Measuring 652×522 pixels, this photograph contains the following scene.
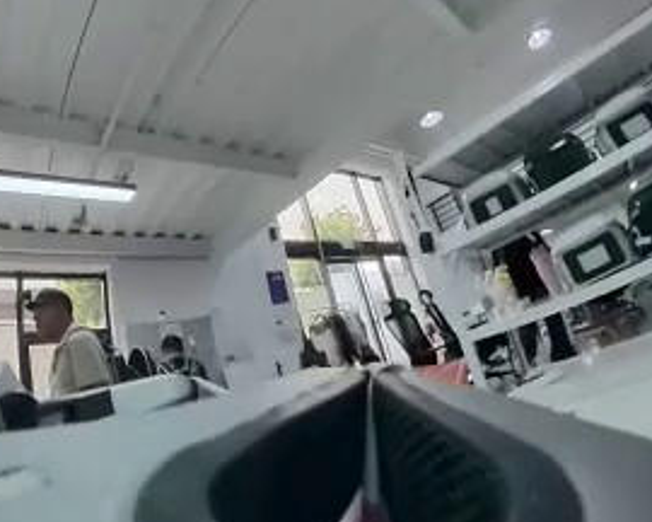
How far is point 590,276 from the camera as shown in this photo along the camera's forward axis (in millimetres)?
1304

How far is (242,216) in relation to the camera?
13.499 feet

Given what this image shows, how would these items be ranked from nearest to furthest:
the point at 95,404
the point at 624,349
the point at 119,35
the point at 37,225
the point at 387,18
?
the point at 95,404
the point at 624,349
the point at 119,35
the point at 387,18
the point at 37,225

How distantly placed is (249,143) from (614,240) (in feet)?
9.110

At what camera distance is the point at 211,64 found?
6.928ft

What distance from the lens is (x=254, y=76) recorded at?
2.313 m

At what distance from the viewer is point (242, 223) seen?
415.5cm

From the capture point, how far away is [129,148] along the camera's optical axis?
246.7 cm

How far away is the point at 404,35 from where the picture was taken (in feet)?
7.190

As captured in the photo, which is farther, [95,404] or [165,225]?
[165,225]

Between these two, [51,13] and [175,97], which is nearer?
[51,13]

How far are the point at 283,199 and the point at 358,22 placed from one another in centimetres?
196.0

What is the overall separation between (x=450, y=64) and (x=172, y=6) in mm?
1838

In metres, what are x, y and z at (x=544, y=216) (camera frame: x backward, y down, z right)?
(-1.866, -0.224, 1.249)

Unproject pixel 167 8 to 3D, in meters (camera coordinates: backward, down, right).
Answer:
(-1.645, -1.331, -0.909)

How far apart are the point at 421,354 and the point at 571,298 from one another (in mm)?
1966

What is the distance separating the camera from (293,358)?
4.831 metres

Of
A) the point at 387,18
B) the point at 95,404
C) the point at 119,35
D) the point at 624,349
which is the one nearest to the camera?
the point at 95,404

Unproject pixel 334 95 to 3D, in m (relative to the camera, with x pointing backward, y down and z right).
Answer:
(-2.696, -1.302, 0.049)

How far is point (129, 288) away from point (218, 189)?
60.95 inches

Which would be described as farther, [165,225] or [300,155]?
[165,225]

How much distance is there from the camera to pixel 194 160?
279.6cm

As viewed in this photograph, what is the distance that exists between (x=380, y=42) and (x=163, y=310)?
3.563 meters
